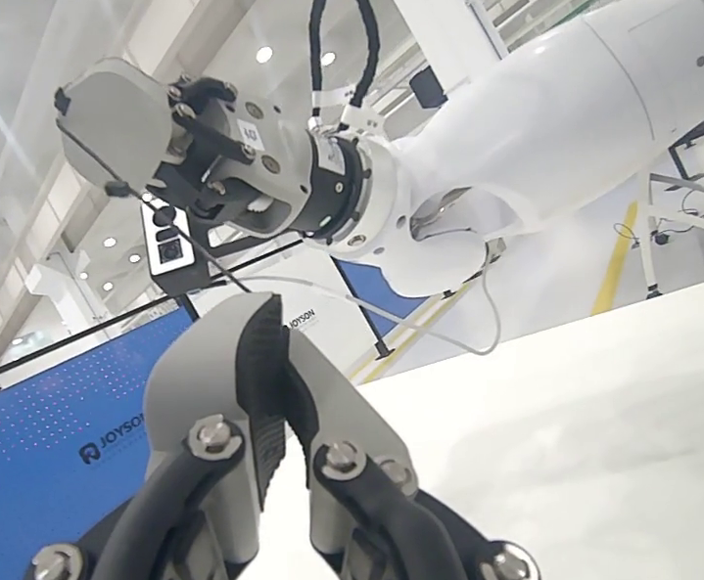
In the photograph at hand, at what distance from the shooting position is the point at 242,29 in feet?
15.357

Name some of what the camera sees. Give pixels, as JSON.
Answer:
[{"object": "zip tie", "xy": [211, 264]}]

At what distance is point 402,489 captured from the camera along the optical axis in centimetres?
8.3

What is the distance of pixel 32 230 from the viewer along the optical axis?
4794 mm

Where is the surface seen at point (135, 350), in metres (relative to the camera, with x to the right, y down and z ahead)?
(-1.059, 0.293, 2.174)

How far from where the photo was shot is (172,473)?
7.7 cm

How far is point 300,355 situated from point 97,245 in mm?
5918

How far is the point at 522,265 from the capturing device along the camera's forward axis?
4063 millimetres

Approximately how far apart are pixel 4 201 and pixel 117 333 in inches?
141.82

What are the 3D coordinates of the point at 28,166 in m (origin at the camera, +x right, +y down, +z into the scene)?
(-3.225, -1.273, 4.339)

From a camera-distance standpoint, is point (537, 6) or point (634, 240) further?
point (537, 6)

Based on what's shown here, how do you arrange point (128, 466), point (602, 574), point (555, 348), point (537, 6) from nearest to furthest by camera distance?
point (602, 574), point (555, 348), point (128, 466), point (537, 6)

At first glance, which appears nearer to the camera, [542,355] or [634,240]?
[542,355]

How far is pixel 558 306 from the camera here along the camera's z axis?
2.787 metres

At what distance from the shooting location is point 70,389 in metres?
1.893

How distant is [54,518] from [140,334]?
36.29 inches

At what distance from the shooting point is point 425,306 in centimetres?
432.1

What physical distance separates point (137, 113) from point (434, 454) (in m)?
0.370
